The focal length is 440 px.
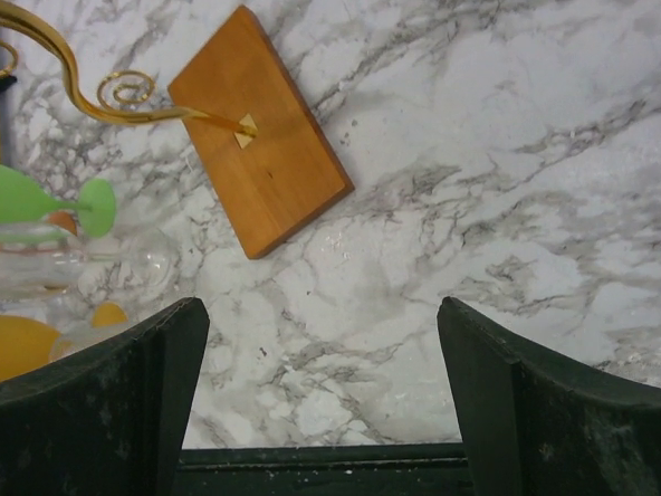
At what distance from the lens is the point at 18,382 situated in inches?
3.16

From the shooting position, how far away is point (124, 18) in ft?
1.729

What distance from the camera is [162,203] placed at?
1.626 ft

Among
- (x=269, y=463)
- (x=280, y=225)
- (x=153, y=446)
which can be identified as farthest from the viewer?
(x=269, y=463)

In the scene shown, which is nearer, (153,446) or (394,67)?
(153,446)

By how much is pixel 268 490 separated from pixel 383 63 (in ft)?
1.356

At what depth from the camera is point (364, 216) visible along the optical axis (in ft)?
1.231

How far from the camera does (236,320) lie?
44.5 centimetres

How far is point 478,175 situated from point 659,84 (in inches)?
4.86

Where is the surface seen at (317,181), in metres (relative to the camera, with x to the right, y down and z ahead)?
(-0.011, -0.056, 0.373)

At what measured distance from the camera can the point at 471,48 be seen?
0.331 meters

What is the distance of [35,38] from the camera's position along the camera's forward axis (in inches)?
9.24

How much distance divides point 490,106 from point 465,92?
0.023 metres

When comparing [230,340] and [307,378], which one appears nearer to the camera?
[307,378]

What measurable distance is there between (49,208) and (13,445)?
1.706 feet

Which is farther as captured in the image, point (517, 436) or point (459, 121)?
point (459, 121)

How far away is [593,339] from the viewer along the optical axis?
0.959 feet

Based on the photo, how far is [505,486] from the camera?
0.289 ft

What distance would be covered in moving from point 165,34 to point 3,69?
0.320m

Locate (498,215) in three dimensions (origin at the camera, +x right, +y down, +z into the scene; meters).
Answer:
(0.125, -0.024, 0.322)

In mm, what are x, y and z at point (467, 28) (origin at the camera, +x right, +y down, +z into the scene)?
(105, -168, 332)

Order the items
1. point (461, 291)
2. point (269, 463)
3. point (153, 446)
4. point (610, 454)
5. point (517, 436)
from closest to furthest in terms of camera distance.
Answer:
point (610, 454), point (517, 436), point (153, 446), point (461, 291), point (269, 463)

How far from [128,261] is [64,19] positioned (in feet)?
1.143
